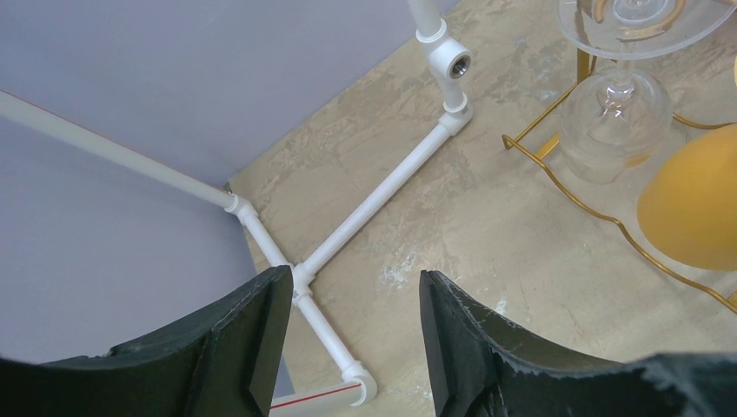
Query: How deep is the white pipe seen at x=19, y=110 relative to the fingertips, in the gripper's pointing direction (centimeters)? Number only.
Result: 24.9
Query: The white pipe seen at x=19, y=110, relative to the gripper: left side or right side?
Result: left
